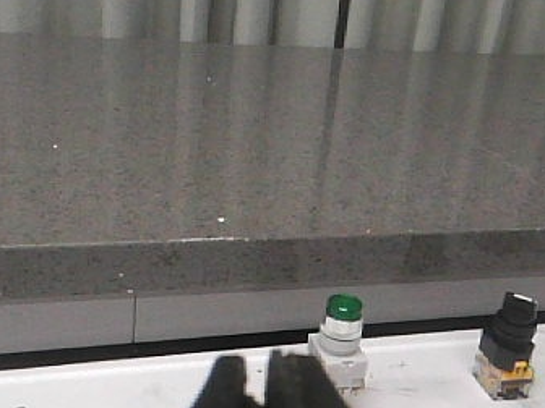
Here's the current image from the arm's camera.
Question: At what distance from the camera does the surface at <289, 187> appear, in cm?
Answer: 65.4

Question: How far away from the viewer does the surface at <28, 46> sit, in cm?
Answer: 101.8

Question: Next: the surface at <412, 0> or the surface at <197, 360>, which is closer to the camera?
Answer: surface at <197, 360>

